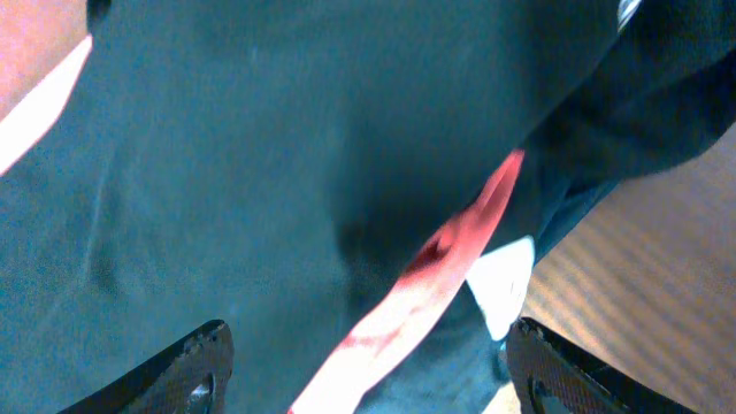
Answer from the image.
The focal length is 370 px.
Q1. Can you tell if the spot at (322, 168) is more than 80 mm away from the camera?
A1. yes

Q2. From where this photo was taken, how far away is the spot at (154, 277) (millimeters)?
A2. 173 mm

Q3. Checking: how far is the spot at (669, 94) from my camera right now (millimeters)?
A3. 144 mm

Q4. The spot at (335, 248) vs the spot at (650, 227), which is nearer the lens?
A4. the spot at (335, 248)

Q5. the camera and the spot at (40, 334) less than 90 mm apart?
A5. no

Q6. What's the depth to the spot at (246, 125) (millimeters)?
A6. 151 mm

